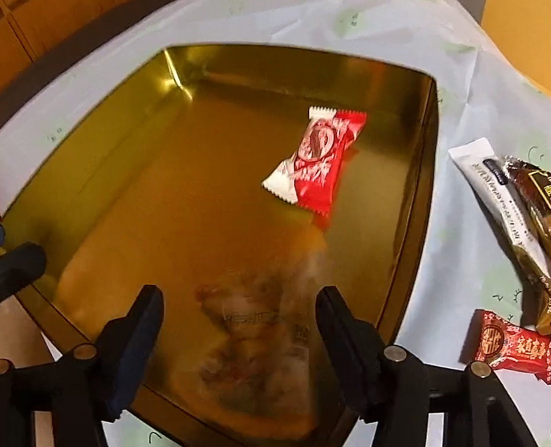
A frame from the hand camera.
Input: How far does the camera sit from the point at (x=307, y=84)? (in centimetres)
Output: 26.3 centimetres
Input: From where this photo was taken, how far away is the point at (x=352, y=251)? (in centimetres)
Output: 19.4 centimetres
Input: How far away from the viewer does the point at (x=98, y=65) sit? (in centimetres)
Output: 39.4 centimetres
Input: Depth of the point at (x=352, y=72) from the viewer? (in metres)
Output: 0.232 metres
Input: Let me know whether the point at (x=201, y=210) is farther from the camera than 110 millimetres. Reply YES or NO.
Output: YES
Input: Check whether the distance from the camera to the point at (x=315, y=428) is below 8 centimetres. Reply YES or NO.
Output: NO
